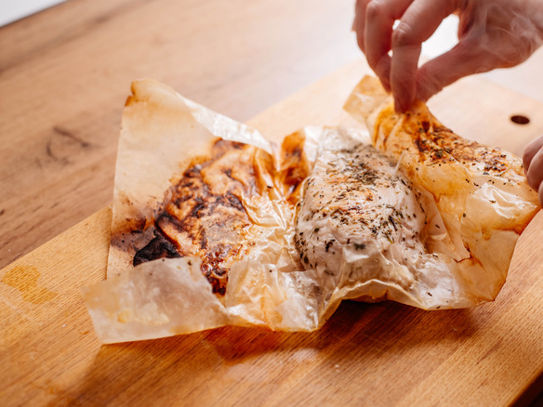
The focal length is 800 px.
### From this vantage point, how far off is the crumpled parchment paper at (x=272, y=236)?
about 66.8 cm

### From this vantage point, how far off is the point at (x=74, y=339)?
about 59.5 cm

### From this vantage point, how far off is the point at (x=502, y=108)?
about 83.1 cm

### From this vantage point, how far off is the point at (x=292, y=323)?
about 59.8 cm

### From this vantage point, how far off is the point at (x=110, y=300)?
about 57.5 cm

